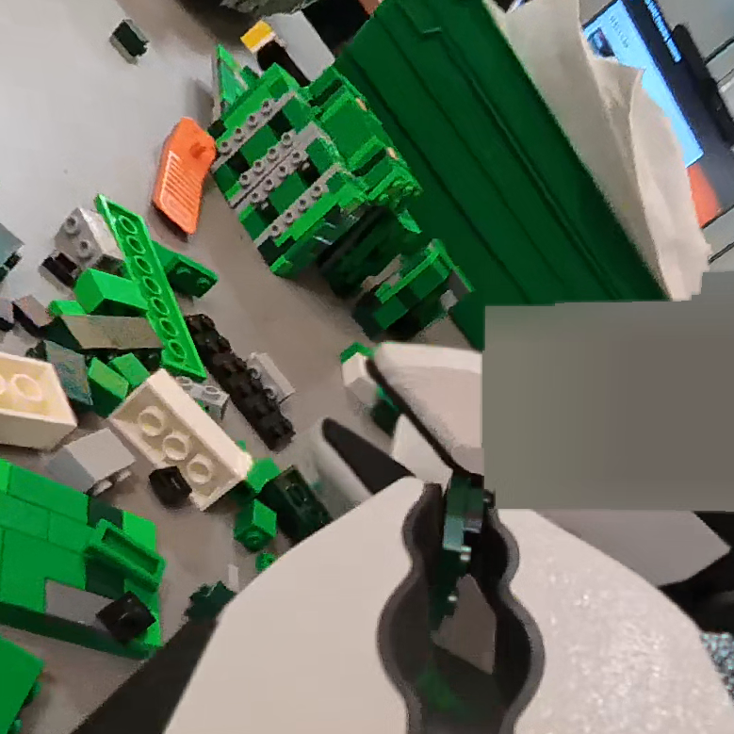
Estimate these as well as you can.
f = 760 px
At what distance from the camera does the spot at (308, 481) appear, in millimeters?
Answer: Roughly 255 millimeters.
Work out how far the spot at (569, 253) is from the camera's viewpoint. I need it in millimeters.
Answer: It's roughly 527 millimeters from the lens.
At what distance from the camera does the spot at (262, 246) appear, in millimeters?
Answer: Maybe 349 millimeters.
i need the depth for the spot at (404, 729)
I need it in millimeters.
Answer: About 73 millimeters.
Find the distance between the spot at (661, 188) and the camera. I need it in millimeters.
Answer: That's 491 millimeters.
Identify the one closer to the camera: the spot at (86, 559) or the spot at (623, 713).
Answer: Should be the spot at (623, 713).
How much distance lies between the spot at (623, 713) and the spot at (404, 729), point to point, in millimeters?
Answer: That's roughly 24 millimeters.
